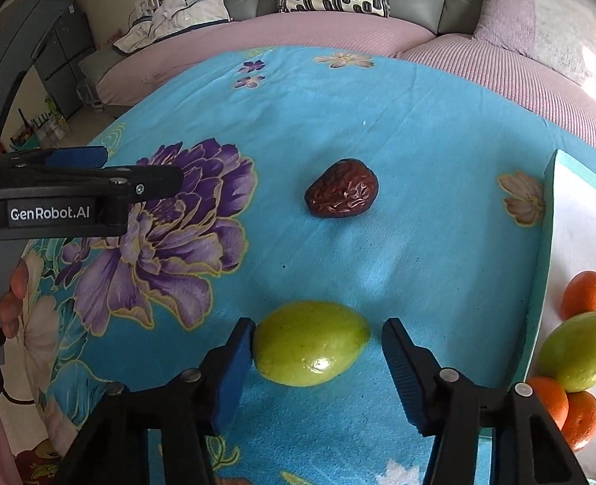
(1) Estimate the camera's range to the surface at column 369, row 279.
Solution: 13.9 centimetres
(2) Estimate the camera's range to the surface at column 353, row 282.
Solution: 14.0 centimetres
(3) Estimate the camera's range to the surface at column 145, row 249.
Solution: 17.5 centimetres
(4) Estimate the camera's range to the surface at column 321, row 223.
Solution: 16.4 centimetres
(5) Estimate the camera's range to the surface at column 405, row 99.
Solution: 24.2 centimetres
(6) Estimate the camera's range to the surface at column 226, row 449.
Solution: 9.8 centimetres
